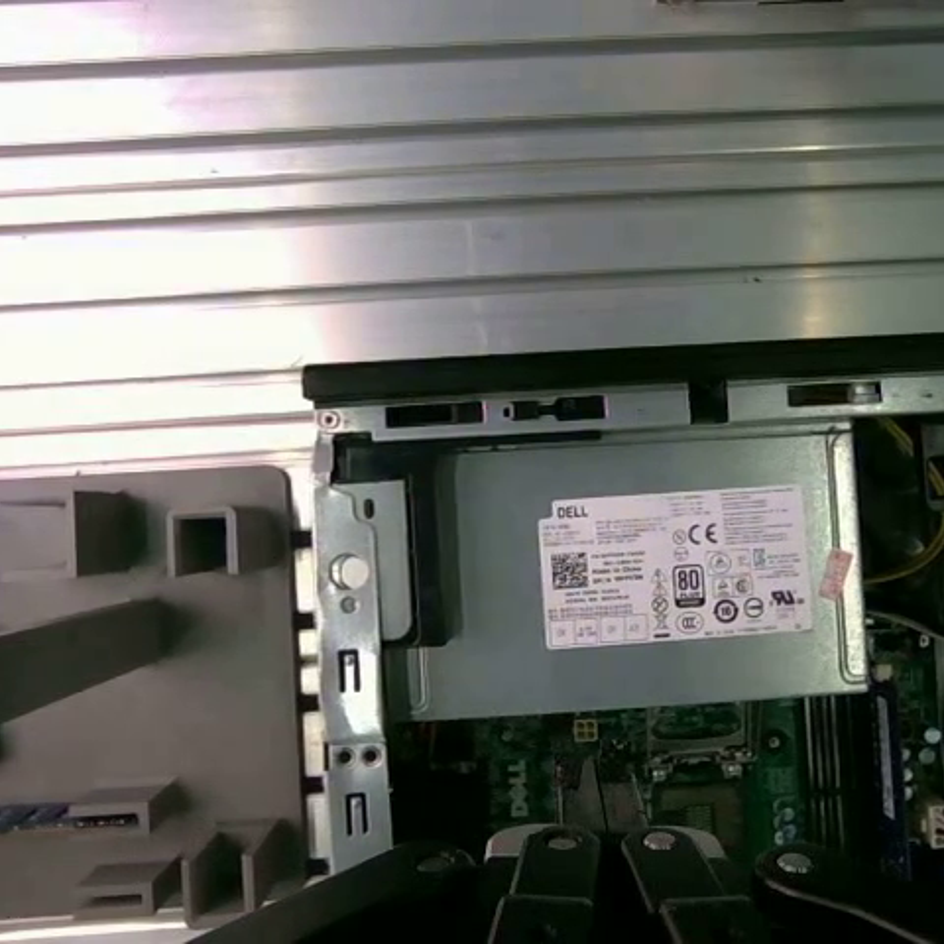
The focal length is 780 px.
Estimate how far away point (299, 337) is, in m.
0.385
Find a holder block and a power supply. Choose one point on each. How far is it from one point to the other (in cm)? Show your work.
Holder block: at (99, 669), depth ≈ 32.0 cm
Power supply: at (640, 589), depth ≈ 22.5 cm
Gap across the image ≈ 21.8 cm
Depth gap = 32.0 - 22.5 = 9.5 cm
Straight-line distance = √(gap across the image² + depth gap²) = √(21.8² + 9.5²) = 23.8 cm
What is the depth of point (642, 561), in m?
0.225
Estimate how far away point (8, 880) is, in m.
0.365
